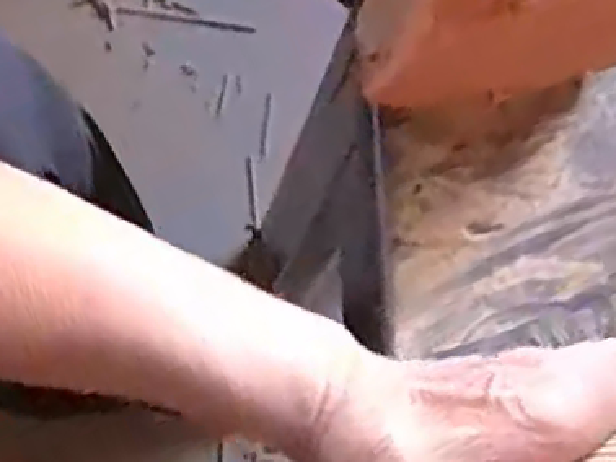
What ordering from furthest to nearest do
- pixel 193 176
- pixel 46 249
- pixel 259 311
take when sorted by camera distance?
pixel 193 176
pixel 259 311
pixel 46 249

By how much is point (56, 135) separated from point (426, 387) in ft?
0.626

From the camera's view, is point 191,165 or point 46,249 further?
point 191,165

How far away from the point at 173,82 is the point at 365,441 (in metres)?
0.625

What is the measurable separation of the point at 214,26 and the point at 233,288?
0.610m

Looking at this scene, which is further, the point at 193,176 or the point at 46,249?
the point at 193,176

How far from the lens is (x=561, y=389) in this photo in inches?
14.18

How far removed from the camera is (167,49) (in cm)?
94.5

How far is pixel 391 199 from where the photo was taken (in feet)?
1.582

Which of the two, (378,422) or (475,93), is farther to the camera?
(475,93)

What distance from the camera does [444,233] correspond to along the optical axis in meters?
0.478

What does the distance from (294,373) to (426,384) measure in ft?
0.160

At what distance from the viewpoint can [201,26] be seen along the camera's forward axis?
3.144ft

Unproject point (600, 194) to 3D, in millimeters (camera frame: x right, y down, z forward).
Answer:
(135, -17, 494)

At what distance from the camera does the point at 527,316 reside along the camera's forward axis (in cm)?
47.3

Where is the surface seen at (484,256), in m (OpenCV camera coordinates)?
(0.080, 0.012, 0.478)

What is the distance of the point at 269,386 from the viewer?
1.235 feet

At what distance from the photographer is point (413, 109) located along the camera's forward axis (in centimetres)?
49.5

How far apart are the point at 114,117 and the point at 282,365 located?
59.3 cm

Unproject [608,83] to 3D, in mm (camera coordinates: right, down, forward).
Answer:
(142, -70, 507)

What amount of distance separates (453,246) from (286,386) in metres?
0.135

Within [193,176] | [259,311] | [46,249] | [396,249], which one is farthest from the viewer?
[193,176]

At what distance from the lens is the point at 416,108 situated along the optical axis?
1.623 ft
